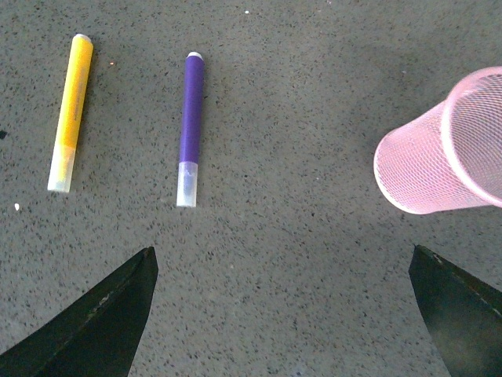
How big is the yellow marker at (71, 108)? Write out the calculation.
Actual size ≈ 12.9 cm
Edges: (57, 191), (84, 35)
Size in pixels = √((84 - 57)² + (191 - 35)²) = 158 px
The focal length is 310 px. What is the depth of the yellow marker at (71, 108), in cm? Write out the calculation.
Depth = focal length × actual size / size in pixels = 310 × 12.9 / 158 = 25.3 cm
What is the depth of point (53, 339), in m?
0.06
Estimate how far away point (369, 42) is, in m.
0.30
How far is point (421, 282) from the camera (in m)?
0.10
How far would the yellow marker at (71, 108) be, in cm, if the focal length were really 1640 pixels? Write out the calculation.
Depth = focal length × actual size / size in pixels = 1640 × 12.9 / 158 = 133.9 cm
